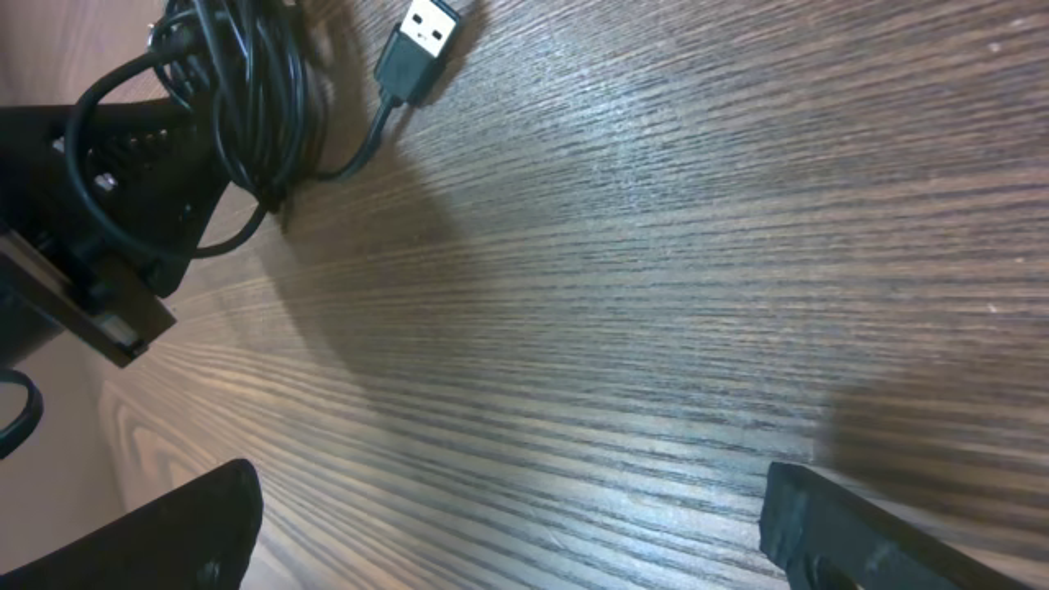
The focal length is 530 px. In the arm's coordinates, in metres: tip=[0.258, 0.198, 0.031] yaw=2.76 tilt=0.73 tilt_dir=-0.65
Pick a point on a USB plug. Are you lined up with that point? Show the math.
USB plug: pixel (410, 66)
Spot straight below the gripper: (639, 405)
Gap right in the picture ≈ -0.074 m
Gap up in the picture ≈ 0.082 m
Picture right, in the arm's axes = (cos(yaw), sin(yaw)) = (cos(2.76), sin(2.76)) = (-0.928, 0.372)
Picture up, in the arm's axes = (-sin(yaw), cos(yaw)) = (-0.372, -0.928)
Move = gap right × picture right + gap up × picture up = -0.074 × (-0.928, 0.372) + 0.082 × (-0.372, -0.928) = (0.038, -0.104) m
Target = tip + move = (0.258, 0.198) + (0.038, -0.104) = (0.296, 0.094) m
Distance to move = √(0.038² + (-0.104)²) = 0.111 m
Lined up (within 0.02 m)? 0.111 ≥ 0.02, so no
